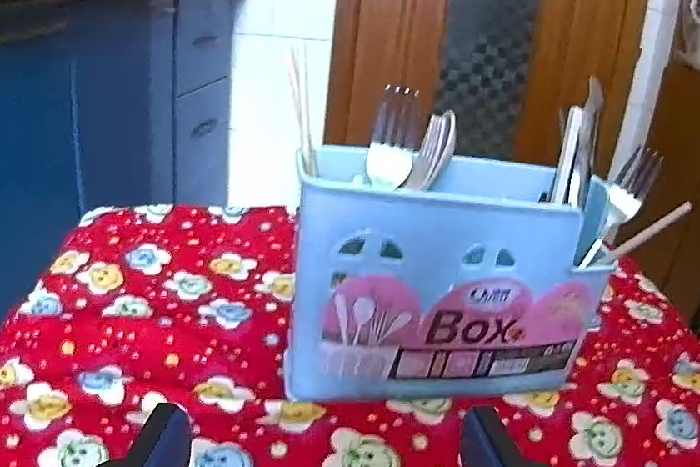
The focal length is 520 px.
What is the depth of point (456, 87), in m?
1.356
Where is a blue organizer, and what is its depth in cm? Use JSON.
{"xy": [448, 292], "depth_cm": 25.6}
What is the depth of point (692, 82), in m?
0.945
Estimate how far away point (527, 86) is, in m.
1.311
